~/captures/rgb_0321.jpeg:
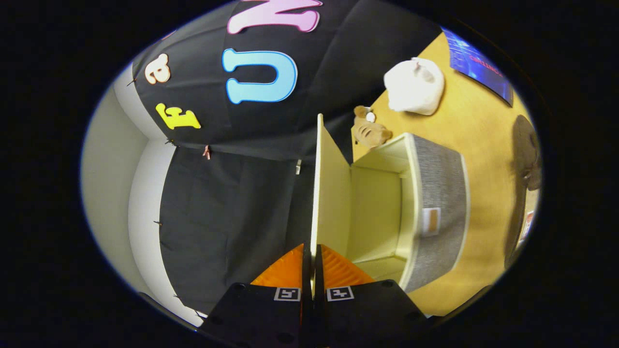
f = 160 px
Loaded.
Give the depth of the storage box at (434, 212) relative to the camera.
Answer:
~15.3 cm
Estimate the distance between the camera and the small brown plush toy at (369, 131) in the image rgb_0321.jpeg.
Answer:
~50.3 cm
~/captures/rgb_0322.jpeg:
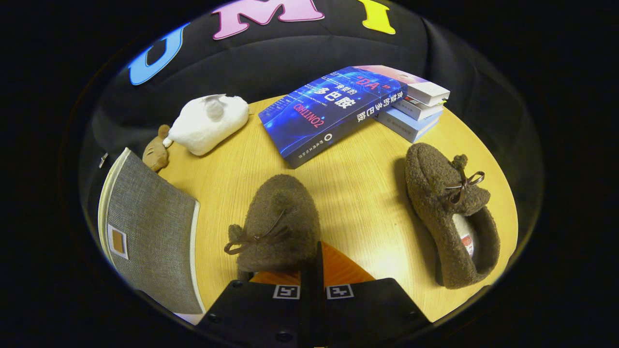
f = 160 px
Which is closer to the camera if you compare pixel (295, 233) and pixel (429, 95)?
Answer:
pixel (295, 233)
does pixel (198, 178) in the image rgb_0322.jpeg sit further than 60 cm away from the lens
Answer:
no
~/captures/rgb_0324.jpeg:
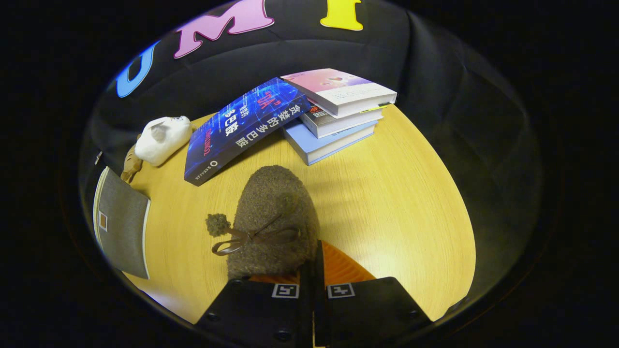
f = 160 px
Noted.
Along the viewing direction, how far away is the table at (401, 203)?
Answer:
~20.5 cm
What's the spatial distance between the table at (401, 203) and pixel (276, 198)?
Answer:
~17.6 cm
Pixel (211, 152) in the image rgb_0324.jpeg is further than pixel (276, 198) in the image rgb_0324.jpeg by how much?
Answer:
~8.7 cm
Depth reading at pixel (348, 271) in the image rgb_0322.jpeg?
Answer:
~8.6 cm
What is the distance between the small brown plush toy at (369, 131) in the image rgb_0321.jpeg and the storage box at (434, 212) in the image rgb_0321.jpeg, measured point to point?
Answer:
~42.7 cm
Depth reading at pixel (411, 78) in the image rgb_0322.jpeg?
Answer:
~25.5 cm
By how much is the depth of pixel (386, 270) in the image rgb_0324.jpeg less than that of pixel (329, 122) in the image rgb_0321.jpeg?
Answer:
65.4 cm
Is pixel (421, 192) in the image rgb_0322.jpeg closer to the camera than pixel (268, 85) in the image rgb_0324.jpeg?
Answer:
yes
